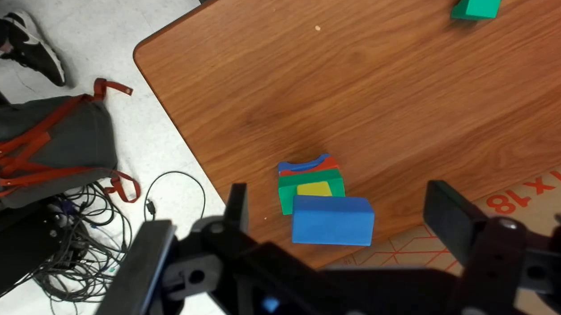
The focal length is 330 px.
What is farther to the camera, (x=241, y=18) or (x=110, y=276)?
(x=110, y=276)

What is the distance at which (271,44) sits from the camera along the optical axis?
0.353 metres

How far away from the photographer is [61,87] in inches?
44.69

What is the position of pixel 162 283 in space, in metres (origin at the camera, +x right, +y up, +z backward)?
(-0.033, -0.035, -0.093)

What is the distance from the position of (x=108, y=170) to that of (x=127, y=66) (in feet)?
1.212

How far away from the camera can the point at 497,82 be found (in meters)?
0.363

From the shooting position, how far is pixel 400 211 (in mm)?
416

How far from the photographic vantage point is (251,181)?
0.407m

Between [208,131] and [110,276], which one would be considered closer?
[208,131]

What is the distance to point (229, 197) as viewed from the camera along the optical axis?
13.8cm

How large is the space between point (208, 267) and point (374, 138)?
31.1 centimetres

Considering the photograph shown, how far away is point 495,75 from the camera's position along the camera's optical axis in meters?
0.360

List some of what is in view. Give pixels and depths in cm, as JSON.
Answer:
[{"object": "blue block", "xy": [333, 223], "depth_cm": 24.7}]

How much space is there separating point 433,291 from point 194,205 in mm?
1259

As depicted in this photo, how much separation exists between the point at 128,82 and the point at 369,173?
0.994 meters

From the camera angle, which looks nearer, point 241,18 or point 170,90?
point 241,18

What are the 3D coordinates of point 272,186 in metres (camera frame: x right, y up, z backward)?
(-0.010, -0.036, -0.408)

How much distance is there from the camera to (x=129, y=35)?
1.071 m
